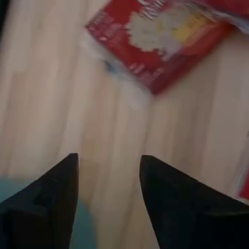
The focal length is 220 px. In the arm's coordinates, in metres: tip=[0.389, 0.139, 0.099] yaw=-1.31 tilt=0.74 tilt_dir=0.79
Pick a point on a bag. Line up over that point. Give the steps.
Bag: at (156, 33)
Where the gripper would land: (153, 176)
Error right in the picture: about 0.017 m
Error up in the picture: about 0.131 m
Picture right, in the arm's axes = (cos(yaw), sin(yaw)) = (cos(-1.31), sin(-1.31)) = (0.258, -0.966)
Picture up, in the arm's axes = (-sin(yaw), cos(yaw)) = (0.966, 0.258)
Move = error right * picture right + error up * picture up = 0.017 * (0.258, -0.966) + 0.131 * (0.966, 0.258) = (0.131, 0.017) m
Target = tip + move = (0.389, 0.139) + (0.131, 0.017) = (0.520, 0.156) m
Length of the move = sqrt(0.131^2 + 0.017^2) = 0.132 m
Lined up before moving (within 0.02 m)? 0.132 >= 0.02, so no
